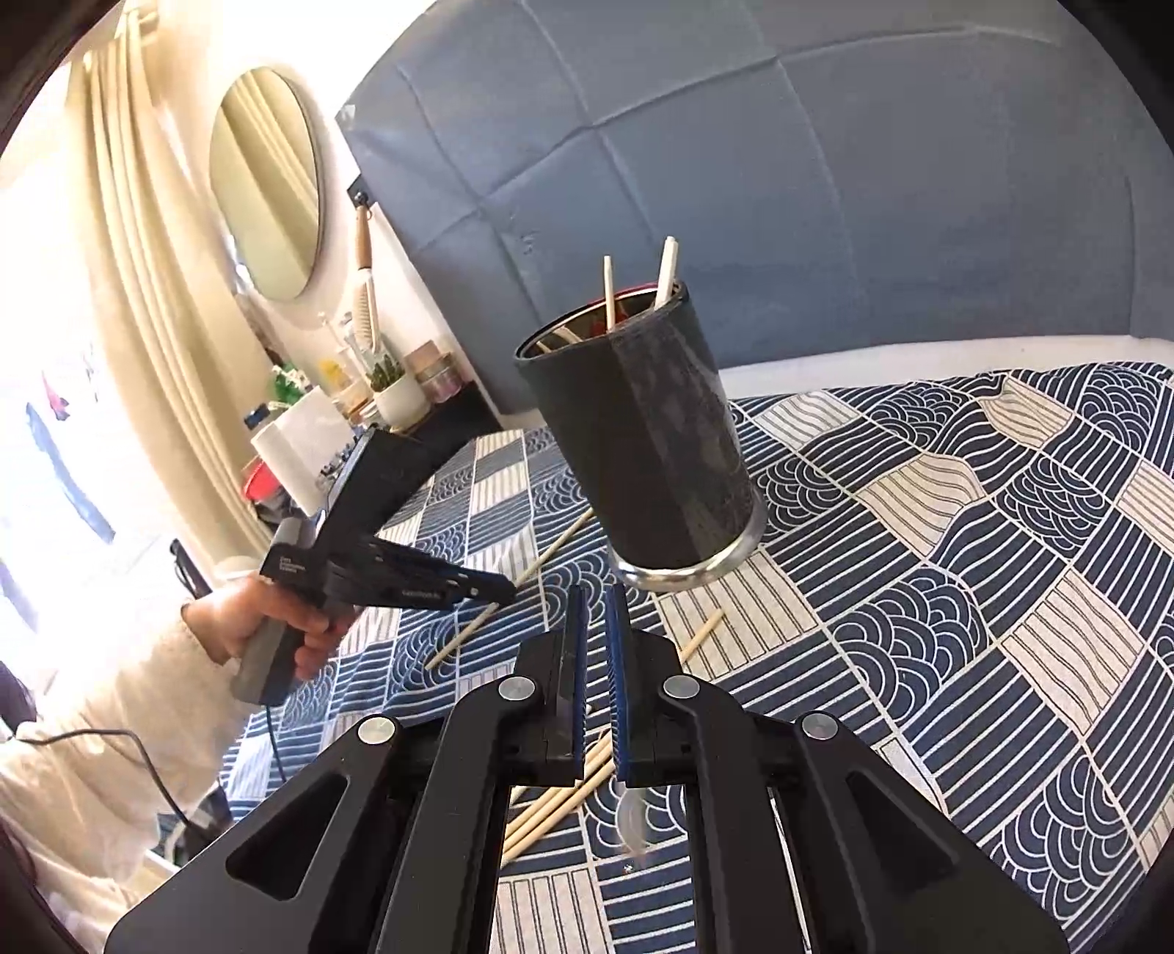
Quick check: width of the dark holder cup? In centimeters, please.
approx. 9.7 centimeters
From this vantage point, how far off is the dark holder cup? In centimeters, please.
approx. 21.6 centimeters
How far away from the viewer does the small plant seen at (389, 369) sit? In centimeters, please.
approx. 65.5 centimeters
